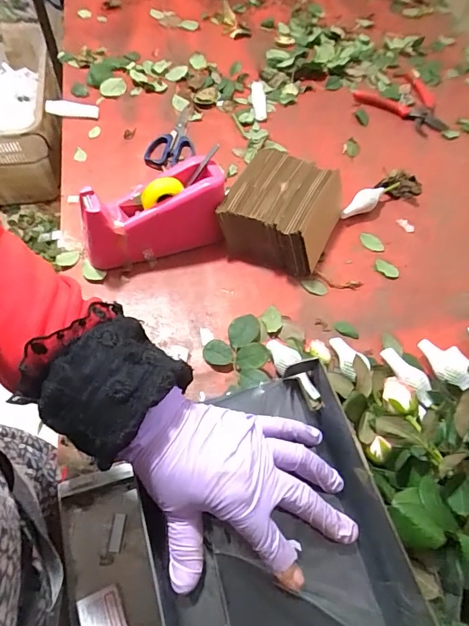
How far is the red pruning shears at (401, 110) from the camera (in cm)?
81.9
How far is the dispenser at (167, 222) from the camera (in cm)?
58.6
